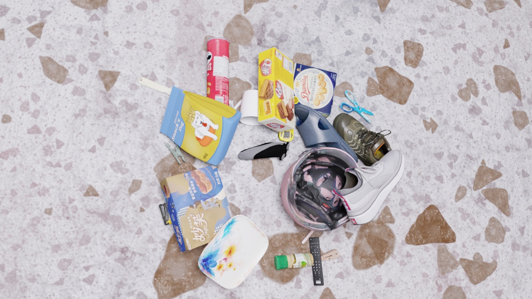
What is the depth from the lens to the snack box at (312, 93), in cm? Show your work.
Opposite edges: (333, 72), (324, 117)
Actual span across the line of sight ≈ 14.7 cm
Span in pixels = √((333 - 324)² + (117 - 72)²) = 46 px
Focal length ≈ 380 px
Distance = focal length × actual span / span in pixels = 380 × 14.7 / 46 = 121.4 cm
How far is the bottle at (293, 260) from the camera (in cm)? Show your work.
Opposite edges: (274, 262), (313, 259)
Actual span across the line of sight ≈ 11.5 cm
Span in pixels = √((313 - 274)² + (262 - 259)²) = 39 px
Distance = focal length × actual span / span in pixels = 380 × 11.5 / 39 = 112.1 cm
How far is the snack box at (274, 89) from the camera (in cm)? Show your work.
Opposite edges: (276, 48), (276, 131)
Actual span across the line of sight ≈ 25.2 cm
Span in pixels = 131 - 48 = 83 px
Distance = focal length × actual span / span in pixels = 380 × 25.2 / 83 = 115.4 cm
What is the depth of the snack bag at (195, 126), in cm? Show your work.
Opposite edges: (164, 113), (231, 140)
Actual span across the line of sight ≈ 20.6 cm
Span in pixels = √((231 - 164)² + (140 - 113)²) = 72 px
Distance = focal length × actual span / span in pixels = 380 × 20.6 / 72 = 108.7 cm
